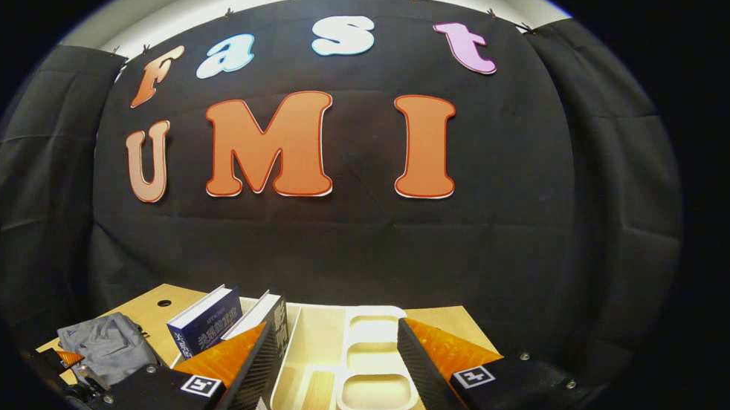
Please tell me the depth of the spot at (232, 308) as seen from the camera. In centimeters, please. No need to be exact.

About 31 cm.

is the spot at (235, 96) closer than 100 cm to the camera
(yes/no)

yes

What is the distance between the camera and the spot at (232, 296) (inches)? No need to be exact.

12 in.

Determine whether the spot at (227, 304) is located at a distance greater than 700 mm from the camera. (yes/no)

no

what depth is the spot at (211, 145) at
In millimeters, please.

Somewhere near 571 mm.

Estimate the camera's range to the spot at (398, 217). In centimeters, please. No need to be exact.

The spot at (398, 217) sits about 62 cm away.

